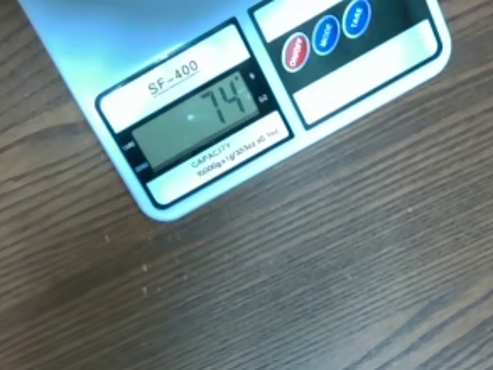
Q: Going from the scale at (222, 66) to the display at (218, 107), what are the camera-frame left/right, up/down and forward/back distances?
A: left by 1 mm, down by 16 mm, forward by 5 mm
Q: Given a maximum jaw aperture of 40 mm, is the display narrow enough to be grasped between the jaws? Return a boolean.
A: true
